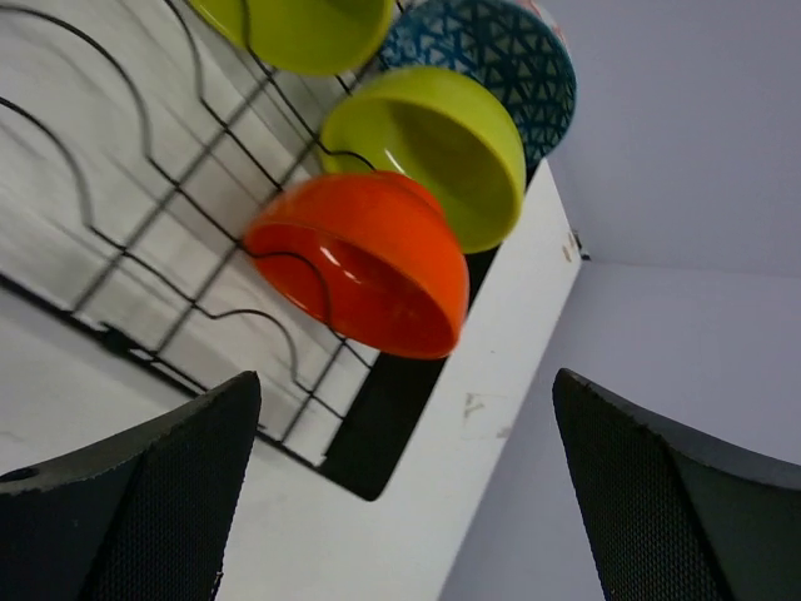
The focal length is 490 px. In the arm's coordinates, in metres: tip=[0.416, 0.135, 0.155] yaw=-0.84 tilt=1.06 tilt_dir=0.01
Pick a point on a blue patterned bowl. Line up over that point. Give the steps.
Blue patterned bowl: at (502, 56)
Spot straight below the gripper: (204, 318)
Gap right in the picture ≈ 0.173 m
Gap up in the picture ≈ 0.145 m
Picture right, in the arm's axes = (cos(yaw), sin(yaw)) = (cos(-0.84), sin(-0.84)) = (0.667, -0.745)
Picture up, in the arm's axes = (-sin(yaw), cos(yaw)) = (0.745, 0.667)
Move = gap right · picture right + gap up · picture up = 0.173 · (0.667, -0.745) + 0.145 · (0.745, 0.667) = (0.223, -0.032) m
Target = tip + move = (0.416, 0.135) + (0.223, -0.032) = (0.639, 0.103) m
Length of the move = √(0.223² + (-0.032)²) = 0.225 m
Lined up to begin with (within 0.02 m)? 0.225 ≥ 0.02, so no
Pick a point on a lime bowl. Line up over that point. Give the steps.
Lime bowl: at (433, 143)
Spot straight below the gripper: (204, 318)
Gap right in the picture ≈ 0.116 m
Gap up in the picture ≈ 0.088 m
Picture right, in the arm's axes = (cos(yaw), sin(yaw)) = (cos(-0.84), sin(-0.84)) = (0.667, -0.745)
Picture up, in the arm's axes = (-sin(yaw), cos(yaw)) = (0.745, 0.667)
Move = gap right · picture right + gap up · picture up = 0.116 · (0.667, -0.745) + 0.088 · (0.745, 0.667) = (0.143, -0.028) m
Target = tip + move = (0.416, 0.135) + (0.143, -0.028) = (0.559, 0.107) m
Length of the move = √(0.143² + (-0.028)²) = 0.146 m
Lined up to begin with (within 0.02 m)? 0.146 ≥ 0.02, so no
